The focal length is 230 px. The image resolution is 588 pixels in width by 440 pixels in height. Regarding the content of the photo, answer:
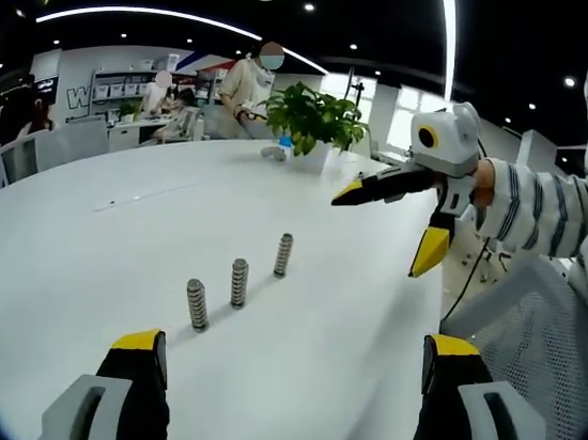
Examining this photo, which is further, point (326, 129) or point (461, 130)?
point (326, 129)

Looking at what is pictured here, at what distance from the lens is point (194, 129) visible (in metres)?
2.179

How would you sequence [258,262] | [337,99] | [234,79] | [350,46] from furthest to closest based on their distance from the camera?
[350,46] → [234,79] → [337,99] → [258,262]

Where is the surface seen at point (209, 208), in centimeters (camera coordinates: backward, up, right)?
(-41.7, 2.3, -16.4)

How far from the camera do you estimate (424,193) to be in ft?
3.449

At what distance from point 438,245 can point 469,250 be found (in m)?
3.431

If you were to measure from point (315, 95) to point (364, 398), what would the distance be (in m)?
0.843

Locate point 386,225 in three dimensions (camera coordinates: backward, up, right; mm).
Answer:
(-516, -13, 223)

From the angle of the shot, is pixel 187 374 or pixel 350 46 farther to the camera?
pixel 350 46

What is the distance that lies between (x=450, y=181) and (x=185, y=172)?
62.9 cm

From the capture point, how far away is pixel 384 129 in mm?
4931

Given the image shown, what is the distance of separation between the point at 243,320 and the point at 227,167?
591 millimetres

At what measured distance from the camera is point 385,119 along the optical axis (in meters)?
4.862

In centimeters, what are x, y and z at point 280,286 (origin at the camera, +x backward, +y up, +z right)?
(-26.7, -8.1, -1.7)

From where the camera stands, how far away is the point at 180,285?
0.755ft

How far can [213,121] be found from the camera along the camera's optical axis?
219.6 cm

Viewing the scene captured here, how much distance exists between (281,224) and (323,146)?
48.7 cm

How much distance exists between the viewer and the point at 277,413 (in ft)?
0.417

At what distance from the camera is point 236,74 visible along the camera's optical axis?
1.331 meters

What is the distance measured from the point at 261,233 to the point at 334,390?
0.268 meters

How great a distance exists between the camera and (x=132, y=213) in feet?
1.127

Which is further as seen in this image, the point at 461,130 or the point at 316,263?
the point at 316,263

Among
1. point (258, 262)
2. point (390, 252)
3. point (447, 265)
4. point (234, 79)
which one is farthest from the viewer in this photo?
point (447, 265)
